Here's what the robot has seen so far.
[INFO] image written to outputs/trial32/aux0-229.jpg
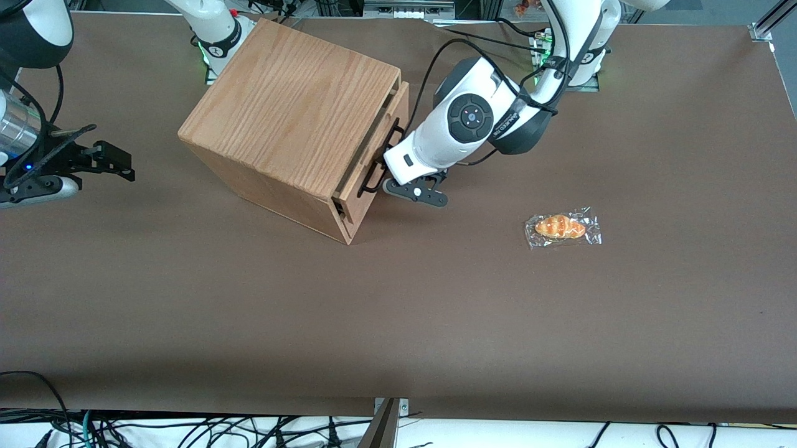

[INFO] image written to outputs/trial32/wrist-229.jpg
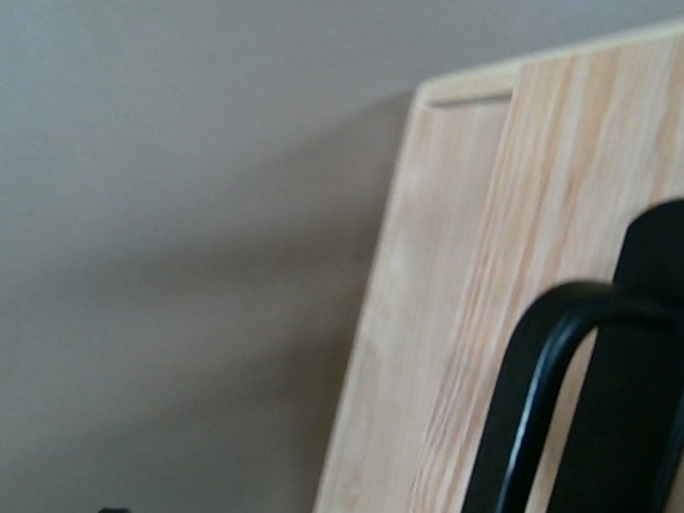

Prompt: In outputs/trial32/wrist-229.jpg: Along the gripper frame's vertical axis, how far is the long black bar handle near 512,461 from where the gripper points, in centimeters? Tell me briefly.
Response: It's 2.8 cm up.

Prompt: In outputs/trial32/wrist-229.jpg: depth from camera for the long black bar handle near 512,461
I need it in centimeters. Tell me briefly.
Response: Roughly 11.6 cm.

